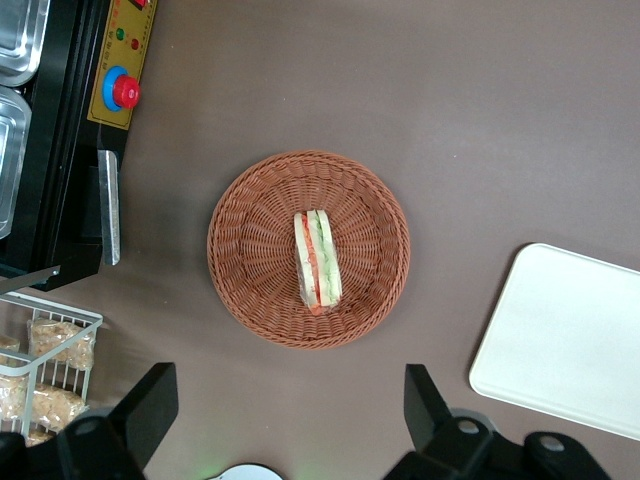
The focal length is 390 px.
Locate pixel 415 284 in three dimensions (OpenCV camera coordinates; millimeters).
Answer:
(146, 62, 612)

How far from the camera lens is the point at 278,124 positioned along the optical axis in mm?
579

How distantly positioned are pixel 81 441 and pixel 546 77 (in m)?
0.654

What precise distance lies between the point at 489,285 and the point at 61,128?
2.032 feet

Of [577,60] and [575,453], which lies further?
[577,60]

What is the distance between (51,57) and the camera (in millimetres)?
426

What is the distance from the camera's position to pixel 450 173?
57.8 cm

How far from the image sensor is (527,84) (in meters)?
0.549

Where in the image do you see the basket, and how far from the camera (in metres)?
(245, 239), 0.606 metres

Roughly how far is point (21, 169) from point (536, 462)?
1.830 feet

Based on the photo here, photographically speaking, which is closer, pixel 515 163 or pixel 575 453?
pixel 575 453

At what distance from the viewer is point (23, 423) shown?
53.7 cm

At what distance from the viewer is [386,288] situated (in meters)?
0.570

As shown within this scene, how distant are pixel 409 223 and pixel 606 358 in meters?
0.386

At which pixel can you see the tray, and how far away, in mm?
(569, 340), 613 mm

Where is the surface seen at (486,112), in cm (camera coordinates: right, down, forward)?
(23.7, -19.2, 55.9)

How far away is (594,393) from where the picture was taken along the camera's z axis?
62.8 cm

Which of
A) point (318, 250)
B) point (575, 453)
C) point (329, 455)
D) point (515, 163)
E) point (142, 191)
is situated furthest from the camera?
point (329, 455)

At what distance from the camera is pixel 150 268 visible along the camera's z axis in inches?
24.91

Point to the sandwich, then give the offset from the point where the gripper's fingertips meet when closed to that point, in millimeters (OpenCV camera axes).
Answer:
[318, 261], offset (6, -30, 361)
